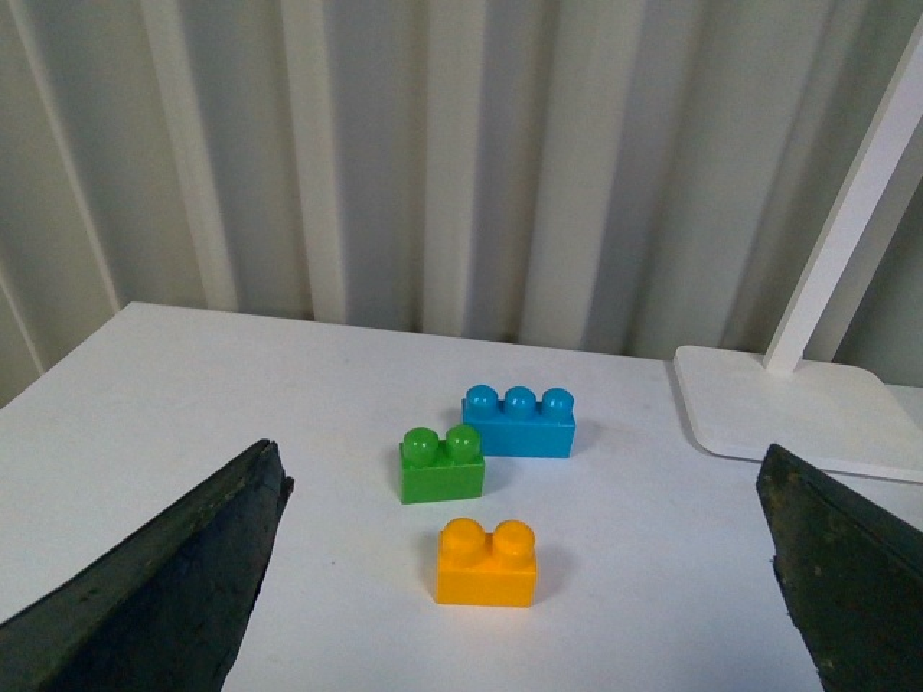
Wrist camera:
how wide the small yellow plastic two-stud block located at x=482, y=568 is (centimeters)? 6.3 cm.
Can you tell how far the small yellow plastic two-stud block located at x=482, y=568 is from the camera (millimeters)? 362 mm.
